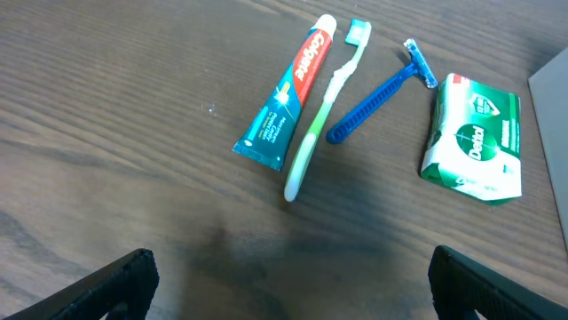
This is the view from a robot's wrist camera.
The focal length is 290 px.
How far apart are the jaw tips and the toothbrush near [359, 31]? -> 23.0 cm
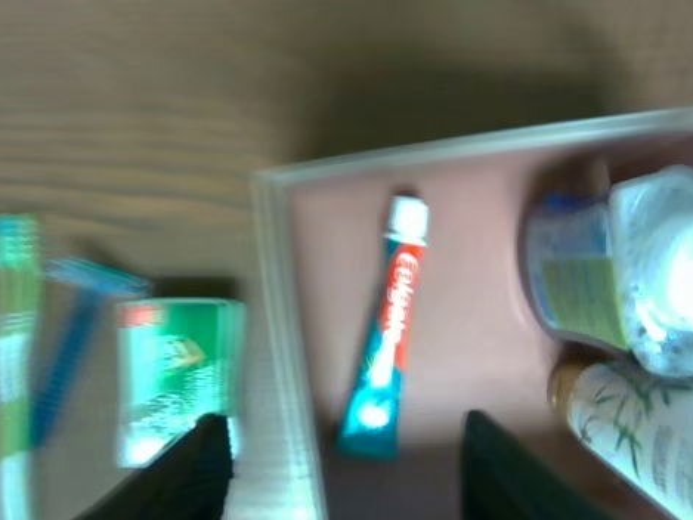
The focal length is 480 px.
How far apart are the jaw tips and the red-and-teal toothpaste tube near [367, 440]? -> 19.1 cm
